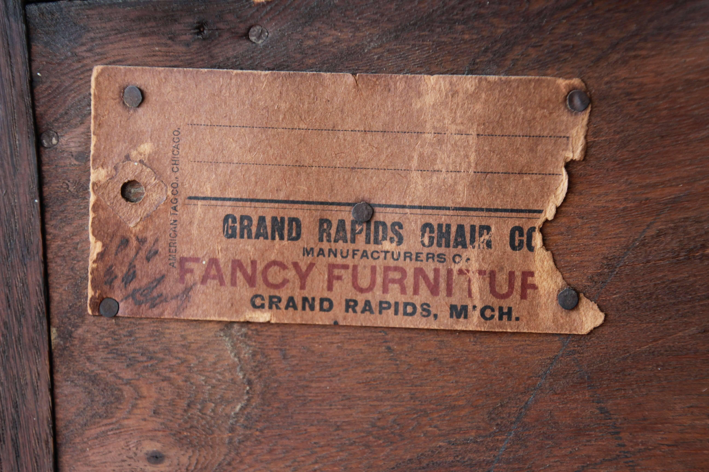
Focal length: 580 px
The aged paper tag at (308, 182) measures 2.3 inches across.
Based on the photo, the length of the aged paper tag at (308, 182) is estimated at 4.4 inches.
